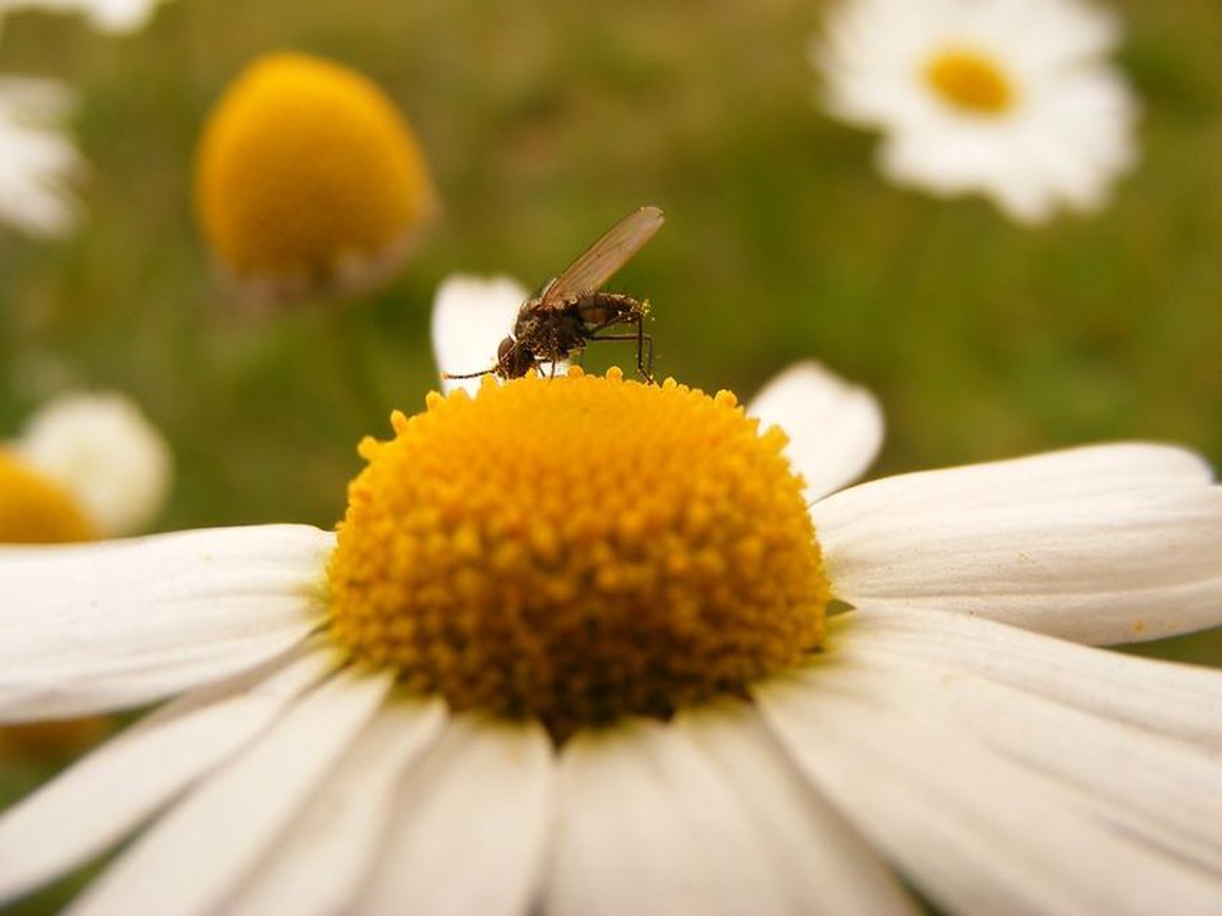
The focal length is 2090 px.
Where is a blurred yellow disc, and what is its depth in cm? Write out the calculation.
Position in the image: (308, 180)
Opposite edges: (285, 53), (328, 292)
Size in pixels = √((328 − 285)² + (292 − 53)²) = 243 px
True size ≈ 1.0 cm
Distance from the camera = focal length × true size ÷ size in pixels = 2090 × 1.0 ÷ 243 = 8.6 cm
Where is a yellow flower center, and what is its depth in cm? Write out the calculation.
Position in the image: (580, 551)
Opposite edges: (334, 555), (817, 551)
Size in pixels = √((817 − 334)² + (555 − 551)²) = 483 px
True size ≈ 1.2 cm
Distance from the camera = focal length × true size ÷ size in pixels = 2090 × 1.2 ÷ 483 = 5.2 cm
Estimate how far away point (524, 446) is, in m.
0.05
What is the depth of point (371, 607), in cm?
5.2
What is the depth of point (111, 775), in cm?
4.8
